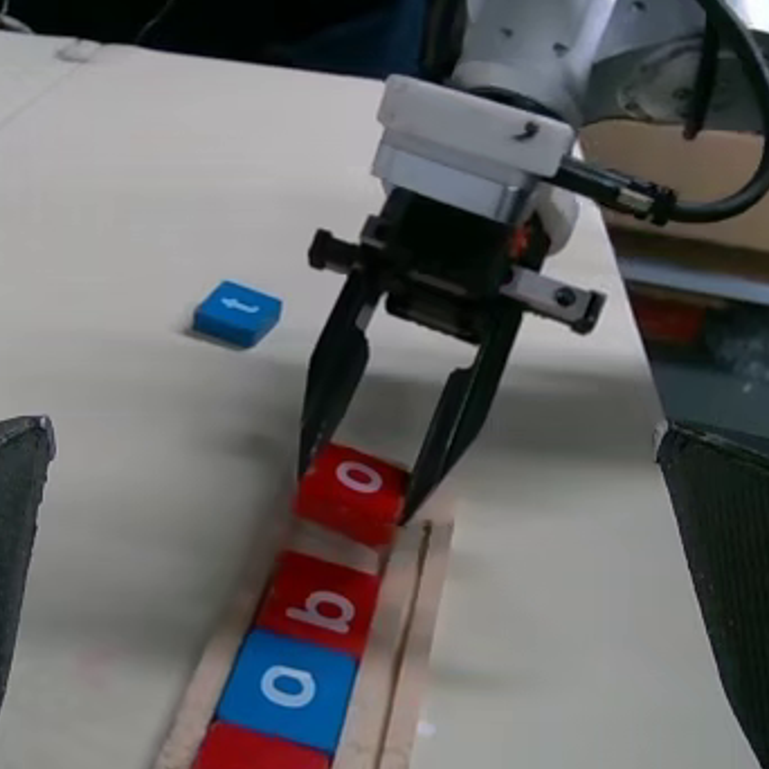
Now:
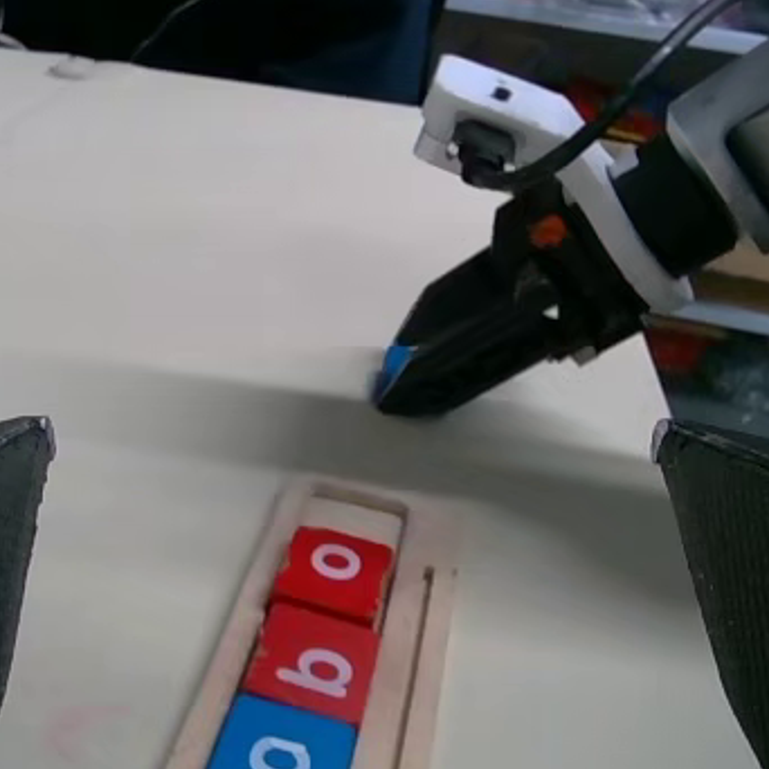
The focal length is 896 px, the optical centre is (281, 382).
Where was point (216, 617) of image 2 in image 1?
[229, 564]
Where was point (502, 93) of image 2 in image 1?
moved
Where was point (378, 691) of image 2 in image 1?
[379, 627]
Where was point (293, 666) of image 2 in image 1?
[301, 606]
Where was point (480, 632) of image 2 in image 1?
[470, 577]
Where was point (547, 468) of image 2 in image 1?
[536, 429]
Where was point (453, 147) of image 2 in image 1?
moved
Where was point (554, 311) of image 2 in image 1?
moved
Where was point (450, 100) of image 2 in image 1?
moved
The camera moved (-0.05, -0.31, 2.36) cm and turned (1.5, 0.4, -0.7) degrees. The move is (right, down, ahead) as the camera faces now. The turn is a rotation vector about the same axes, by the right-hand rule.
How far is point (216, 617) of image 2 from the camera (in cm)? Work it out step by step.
In image 1: (229, 564)
Lens distortion: small
Without the rotation = (229, 564) rotated by (-1.5, -0.4, 0.7) degrees = (220, 588)
Shift in y = 588 - 617 = -29 px
Pixels from centre = 588 - 382 = 206 px
Depth = (focal length * move down - pixels from centre * move ahead) / shift = (896 * (-0.31) - 206 * 2.36) / (-29) = (-277.76 - 486.16) / (-29) = -763.92 / (-29) = 26.3 cm
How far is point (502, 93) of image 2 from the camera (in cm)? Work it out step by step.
In image 1: it moved, so can't triangulate
Depth by eye ~ 30.5 cm
